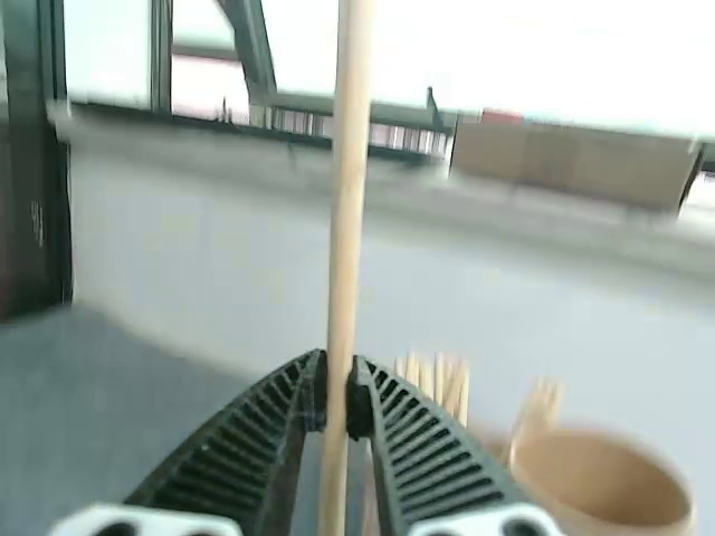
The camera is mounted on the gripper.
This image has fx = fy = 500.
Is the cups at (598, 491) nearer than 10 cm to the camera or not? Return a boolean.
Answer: False
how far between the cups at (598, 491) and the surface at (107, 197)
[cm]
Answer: That's roughly 62.6 cm.
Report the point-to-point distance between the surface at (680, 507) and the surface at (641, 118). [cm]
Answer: Just about 61.6 cm.
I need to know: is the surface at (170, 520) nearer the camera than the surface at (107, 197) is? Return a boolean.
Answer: True
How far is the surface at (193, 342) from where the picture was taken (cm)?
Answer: Around 63.4 cm.
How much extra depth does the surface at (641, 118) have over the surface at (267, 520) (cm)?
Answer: Close to 61.0 cm.
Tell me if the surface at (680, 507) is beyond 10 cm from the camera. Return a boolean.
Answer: True
